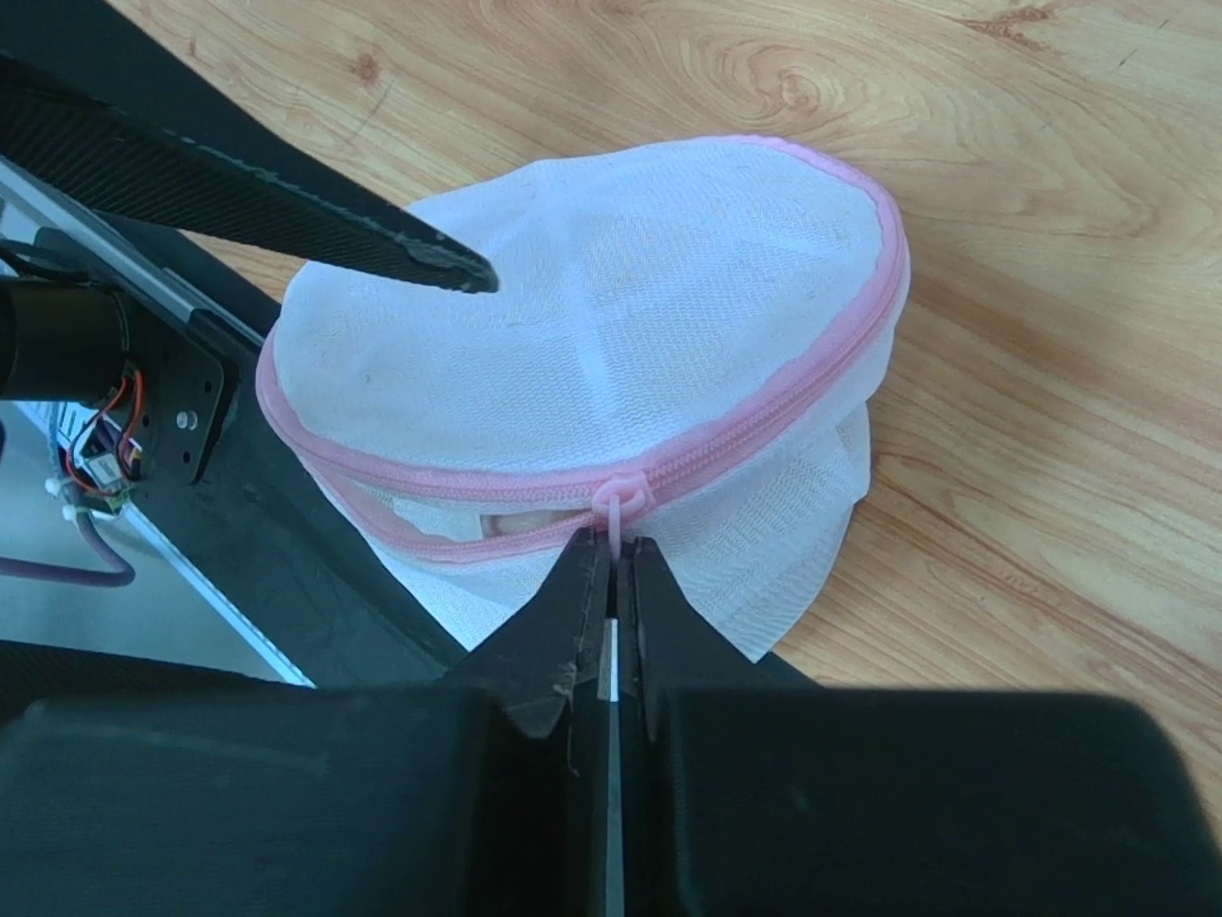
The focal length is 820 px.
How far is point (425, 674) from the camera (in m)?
0.347
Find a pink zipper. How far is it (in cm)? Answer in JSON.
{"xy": [685, 462], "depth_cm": 14.2}
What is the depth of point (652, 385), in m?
0.153
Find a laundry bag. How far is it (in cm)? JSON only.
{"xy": [628, 396], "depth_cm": 15.1}
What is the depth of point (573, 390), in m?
0.154
